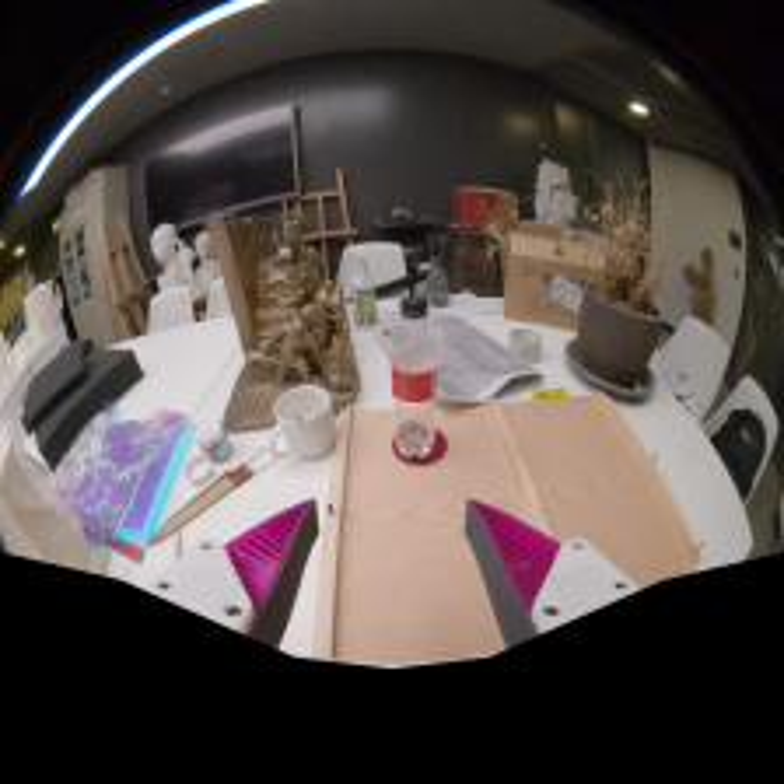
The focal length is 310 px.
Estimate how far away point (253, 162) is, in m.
1.63
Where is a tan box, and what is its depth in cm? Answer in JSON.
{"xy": [540, 253], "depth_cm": 75.9}
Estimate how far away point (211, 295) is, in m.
1.31
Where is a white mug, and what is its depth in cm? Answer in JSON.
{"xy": [313, 432], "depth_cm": 43.6}
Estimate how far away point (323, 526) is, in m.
0.37
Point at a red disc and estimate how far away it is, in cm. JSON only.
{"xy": [439, 446], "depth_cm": 48.2}
